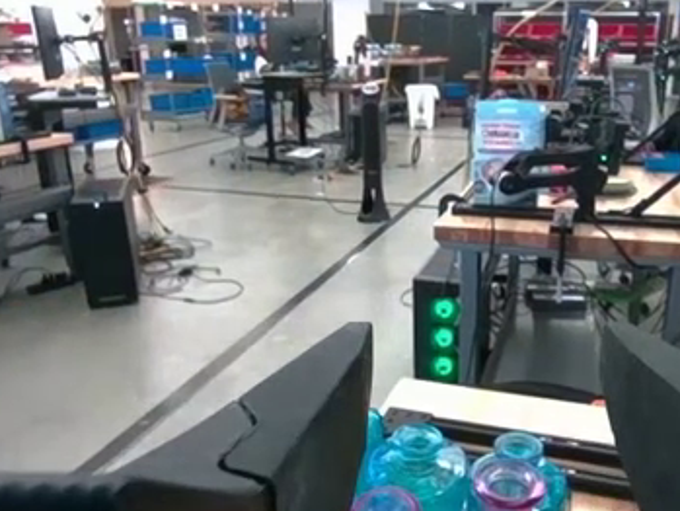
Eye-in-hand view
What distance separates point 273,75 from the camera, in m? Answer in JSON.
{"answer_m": 5.87}
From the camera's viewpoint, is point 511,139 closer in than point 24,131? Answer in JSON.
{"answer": true}
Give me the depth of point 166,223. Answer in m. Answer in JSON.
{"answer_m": 4.91}
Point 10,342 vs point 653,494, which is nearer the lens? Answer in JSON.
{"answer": "point 653,494"}
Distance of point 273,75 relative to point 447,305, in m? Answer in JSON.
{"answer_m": 4.14}
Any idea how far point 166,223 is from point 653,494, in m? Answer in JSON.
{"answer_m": 5.00}
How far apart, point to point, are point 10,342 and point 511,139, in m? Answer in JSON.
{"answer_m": 2.50}
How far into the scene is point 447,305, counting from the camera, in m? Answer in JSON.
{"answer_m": 2.28}
